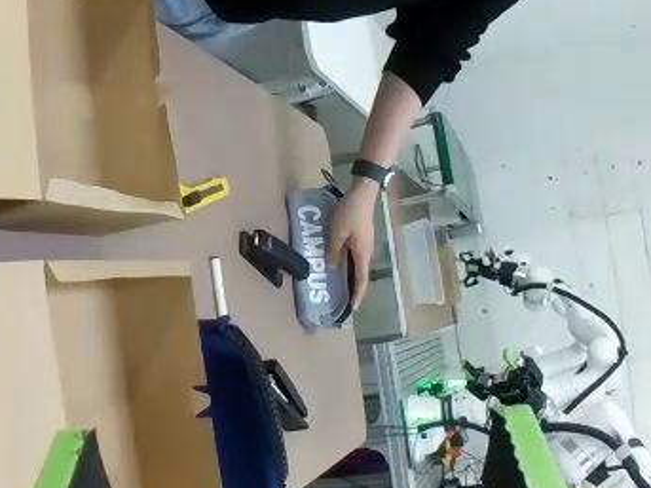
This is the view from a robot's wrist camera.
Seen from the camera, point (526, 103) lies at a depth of 3.13 metres.
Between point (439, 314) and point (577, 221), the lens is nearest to point (439, 314).
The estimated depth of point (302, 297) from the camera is 1.02 metres.
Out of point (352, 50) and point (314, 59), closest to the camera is point (314, 59).
